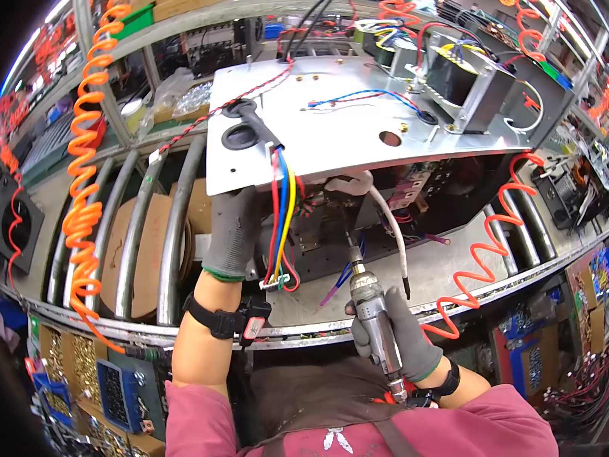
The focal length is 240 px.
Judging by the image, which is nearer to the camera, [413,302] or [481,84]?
[481,84]

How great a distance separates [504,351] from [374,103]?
125.9 centimetres

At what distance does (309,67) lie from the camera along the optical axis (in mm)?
302

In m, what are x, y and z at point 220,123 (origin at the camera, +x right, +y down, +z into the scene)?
(-0.090, -0.107, 0.216)

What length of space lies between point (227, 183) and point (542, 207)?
1061 mm

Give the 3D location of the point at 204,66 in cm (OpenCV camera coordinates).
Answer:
(-53.6, -80.6, 89.6)

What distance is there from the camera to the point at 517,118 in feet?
0.87

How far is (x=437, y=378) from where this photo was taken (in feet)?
0.77

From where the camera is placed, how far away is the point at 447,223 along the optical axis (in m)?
0.47

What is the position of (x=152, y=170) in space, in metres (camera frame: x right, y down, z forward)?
(-0.487, -0.177, 0.611)

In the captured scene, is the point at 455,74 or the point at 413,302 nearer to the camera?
the point at 455,74

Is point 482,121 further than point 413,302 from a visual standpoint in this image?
No

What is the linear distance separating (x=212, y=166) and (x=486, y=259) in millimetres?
626

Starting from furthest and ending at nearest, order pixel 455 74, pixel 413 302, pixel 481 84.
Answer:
pixel 413 302 → pixel 455 74 → pixel 481 84

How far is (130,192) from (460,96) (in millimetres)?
994

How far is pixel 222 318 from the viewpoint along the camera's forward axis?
244mm

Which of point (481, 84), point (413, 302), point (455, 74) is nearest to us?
point (481, 84)

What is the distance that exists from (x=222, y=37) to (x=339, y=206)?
112.9 cm

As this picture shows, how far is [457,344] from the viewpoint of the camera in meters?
1.04

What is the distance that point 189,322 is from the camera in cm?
23.5

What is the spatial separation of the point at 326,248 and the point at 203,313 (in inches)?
11.23

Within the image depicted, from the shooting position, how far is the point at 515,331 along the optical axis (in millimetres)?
695

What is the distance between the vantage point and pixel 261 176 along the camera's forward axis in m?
0.18
